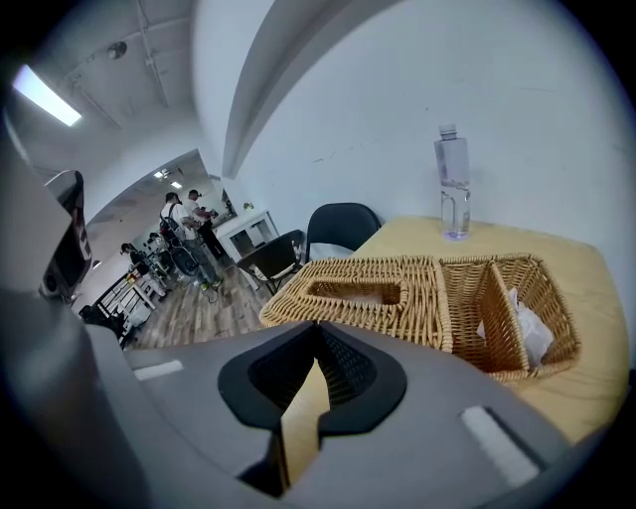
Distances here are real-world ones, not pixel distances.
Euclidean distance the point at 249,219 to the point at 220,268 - 1.8 metres
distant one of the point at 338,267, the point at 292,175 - The point at 292,175
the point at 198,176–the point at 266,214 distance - 5.5 metres
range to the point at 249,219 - 1.4 metres
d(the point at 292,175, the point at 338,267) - 0.8 metres
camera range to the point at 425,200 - 0.4 metres
